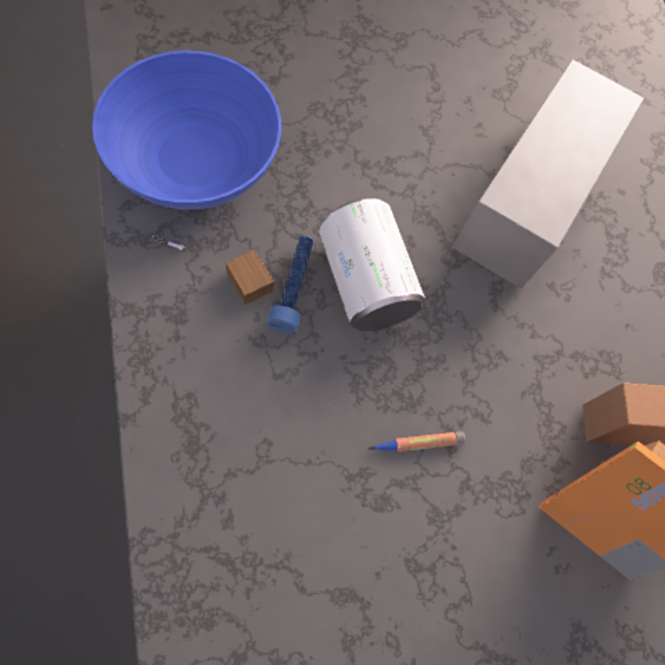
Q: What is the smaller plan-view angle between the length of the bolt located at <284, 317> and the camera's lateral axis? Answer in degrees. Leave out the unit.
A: 77
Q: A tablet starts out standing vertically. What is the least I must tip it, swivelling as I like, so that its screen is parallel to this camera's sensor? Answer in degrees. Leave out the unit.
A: 68
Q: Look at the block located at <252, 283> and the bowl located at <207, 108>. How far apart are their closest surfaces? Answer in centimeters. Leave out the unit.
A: 5.4
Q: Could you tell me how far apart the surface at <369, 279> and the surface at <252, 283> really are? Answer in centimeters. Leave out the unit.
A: 11.7
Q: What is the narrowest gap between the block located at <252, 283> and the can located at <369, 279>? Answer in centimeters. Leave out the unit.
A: 5.8
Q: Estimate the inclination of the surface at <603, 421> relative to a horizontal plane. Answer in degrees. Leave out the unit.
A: 90
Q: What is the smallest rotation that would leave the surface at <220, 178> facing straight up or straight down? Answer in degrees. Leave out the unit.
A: 7
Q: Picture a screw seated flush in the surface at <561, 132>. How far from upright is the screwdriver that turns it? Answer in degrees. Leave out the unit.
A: 0
